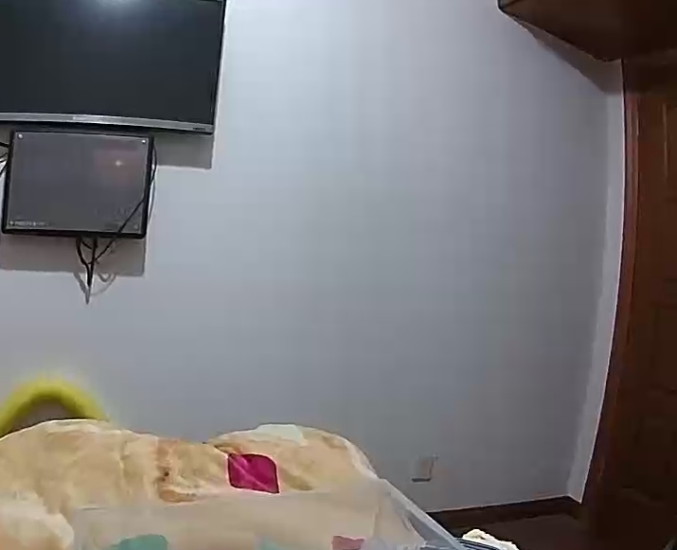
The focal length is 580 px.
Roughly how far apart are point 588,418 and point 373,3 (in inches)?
73.94

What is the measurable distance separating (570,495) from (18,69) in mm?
2659

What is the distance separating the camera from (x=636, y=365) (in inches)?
86.02

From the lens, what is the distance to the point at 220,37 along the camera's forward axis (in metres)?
1.594

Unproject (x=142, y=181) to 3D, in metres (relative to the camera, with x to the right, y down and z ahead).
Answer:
(-0.515, -0.268, 1.503)

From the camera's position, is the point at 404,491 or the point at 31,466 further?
the point at 404,491

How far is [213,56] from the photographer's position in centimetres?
158.7

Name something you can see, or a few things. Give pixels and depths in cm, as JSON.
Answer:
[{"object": "rumpled beige blanket", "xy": [167, 476], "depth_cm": 80.6}]

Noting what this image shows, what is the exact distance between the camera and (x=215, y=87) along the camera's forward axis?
1.595 meters

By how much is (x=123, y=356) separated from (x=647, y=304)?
200.1 centimetres

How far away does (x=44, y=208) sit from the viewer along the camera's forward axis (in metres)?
1.390

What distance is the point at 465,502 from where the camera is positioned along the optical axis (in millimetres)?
2125

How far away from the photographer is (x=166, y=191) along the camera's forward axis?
5.270 feet

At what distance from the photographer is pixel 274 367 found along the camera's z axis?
175.9 centimetres

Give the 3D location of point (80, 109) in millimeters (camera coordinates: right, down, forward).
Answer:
(-665, -478, 1428)

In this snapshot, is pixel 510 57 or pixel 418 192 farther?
pixel 510 57

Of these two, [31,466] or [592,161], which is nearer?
[31,466]

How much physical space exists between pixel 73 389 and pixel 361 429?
0.943 meters
